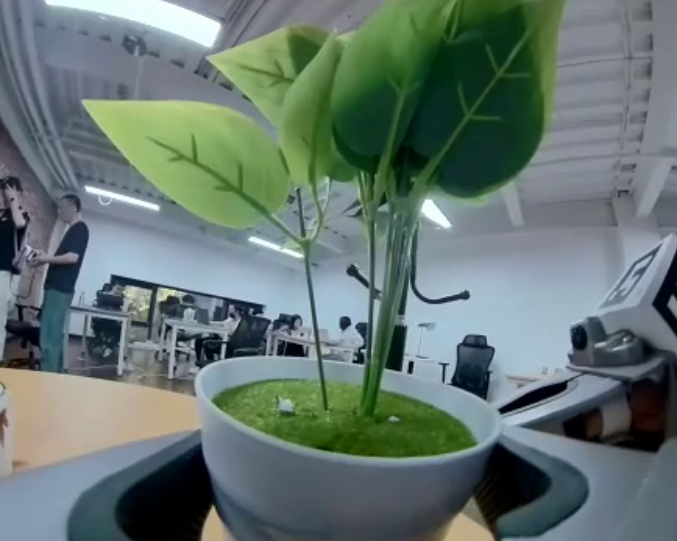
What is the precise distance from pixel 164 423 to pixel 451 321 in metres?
3.660

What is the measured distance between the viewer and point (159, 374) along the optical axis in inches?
99.85

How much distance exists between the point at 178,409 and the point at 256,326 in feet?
7.608

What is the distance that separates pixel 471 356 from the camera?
2.773 meters

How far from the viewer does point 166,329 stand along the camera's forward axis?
339.8cm

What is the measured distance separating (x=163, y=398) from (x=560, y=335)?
147.38 inches

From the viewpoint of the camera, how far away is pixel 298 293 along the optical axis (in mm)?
5967

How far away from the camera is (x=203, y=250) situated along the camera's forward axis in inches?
188.73

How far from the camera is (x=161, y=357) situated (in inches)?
127.12

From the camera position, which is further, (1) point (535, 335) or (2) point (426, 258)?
(2) point (426, 258)

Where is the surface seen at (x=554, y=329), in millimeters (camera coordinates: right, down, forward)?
(2778, 645, 2341)

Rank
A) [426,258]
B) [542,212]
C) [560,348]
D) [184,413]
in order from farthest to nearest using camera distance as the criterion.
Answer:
[426,258] > [542,212] > [560,348] > [184,413]

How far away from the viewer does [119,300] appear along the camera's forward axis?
275.4 cm

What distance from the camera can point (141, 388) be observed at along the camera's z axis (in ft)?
1.275

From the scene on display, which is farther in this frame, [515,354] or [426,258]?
[426,258]

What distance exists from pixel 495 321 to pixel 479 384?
905 mm

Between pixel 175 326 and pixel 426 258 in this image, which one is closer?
pixel 175 326

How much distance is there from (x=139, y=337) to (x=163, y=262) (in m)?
1.656

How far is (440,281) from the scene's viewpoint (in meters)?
3.605

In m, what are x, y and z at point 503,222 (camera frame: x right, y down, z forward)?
(2.417, -0.793, 3.140)

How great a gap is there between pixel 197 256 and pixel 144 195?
1646 millimetres

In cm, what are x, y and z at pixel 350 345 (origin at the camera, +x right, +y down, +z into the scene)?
(18.5, 117.0, 357.6)

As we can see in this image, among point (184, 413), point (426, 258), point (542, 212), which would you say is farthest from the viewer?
point (426, 258)
